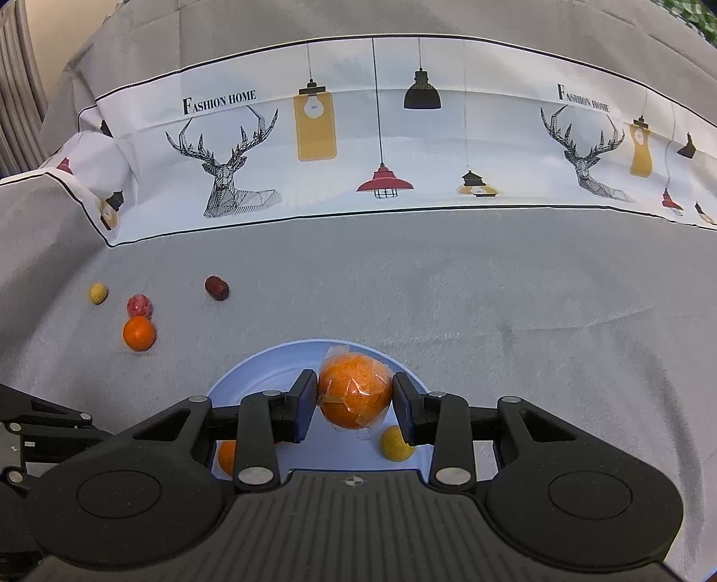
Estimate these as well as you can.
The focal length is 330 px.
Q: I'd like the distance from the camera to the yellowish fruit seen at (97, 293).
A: 340 mm.
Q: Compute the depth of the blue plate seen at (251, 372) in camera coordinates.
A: 261 mm.
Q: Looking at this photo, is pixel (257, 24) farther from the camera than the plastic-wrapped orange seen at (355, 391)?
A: Yes.
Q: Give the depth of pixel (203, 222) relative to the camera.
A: 443 mm.
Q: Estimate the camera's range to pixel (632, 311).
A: 283 mm.
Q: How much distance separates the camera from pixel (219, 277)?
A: 367 mm.
